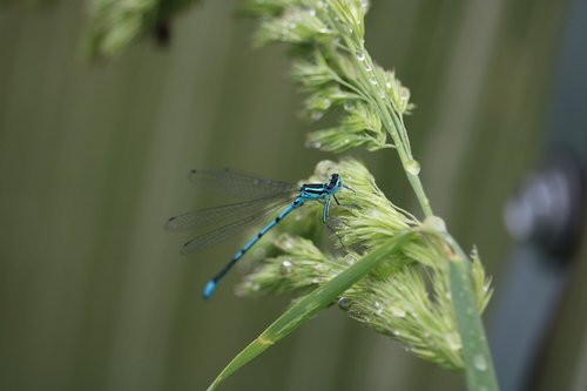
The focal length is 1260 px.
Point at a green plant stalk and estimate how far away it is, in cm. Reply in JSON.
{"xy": [470, 323], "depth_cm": 22.5}
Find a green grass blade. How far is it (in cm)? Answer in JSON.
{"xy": [311, 304], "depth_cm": 24.0}
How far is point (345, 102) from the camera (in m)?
0.263
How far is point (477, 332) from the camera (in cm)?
22.4
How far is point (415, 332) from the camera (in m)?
0.237
